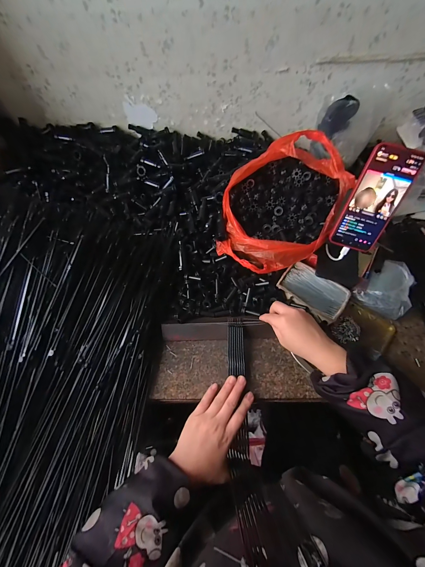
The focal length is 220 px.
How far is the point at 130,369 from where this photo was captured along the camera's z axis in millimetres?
374

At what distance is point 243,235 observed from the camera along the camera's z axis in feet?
1.452

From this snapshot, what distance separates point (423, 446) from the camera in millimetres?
250

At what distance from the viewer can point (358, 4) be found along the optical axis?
1.408ft

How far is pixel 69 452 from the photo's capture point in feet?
1.067

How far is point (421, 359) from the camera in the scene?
41.2cm

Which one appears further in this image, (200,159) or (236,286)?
(200,159)

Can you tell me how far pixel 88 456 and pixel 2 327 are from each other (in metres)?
0.234

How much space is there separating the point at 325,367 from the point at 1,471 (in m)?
0.468

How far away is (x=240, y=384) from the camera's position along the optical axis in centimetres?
37.9

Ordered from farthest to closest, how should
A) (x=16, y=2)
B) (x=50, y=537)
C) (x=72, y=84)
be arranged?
(x=72, y=84)
(x=16, y=2)
(x=50, y=537)

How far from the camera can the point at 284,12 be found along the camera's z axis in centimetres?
43.9

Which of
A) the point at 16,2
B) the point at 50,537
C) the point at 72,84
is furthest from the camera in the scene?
the point at 72,84

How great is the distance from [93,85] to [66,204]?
0.974 ft

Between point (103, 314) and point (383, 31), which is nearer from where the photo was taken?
point (103, 314)

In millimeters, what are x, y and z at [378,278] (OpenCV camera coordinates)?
(333, -10, 446)

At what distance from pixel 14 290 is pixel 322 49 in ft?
2.530

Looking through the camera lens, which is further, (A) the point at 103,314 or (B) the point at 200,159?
(B) the point at 200,159

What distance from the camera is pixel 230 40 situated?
471 millimetres

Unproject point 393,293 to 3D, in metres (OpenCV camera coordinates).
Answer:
(0.348, 0.020, 0.428)

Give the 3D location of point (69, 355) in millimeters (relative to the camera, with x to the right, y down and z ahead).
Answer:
(-231, 116, 360)

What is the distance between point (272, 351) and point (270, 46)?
64.3 centimetres

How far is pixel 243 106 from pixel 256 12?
0.158m
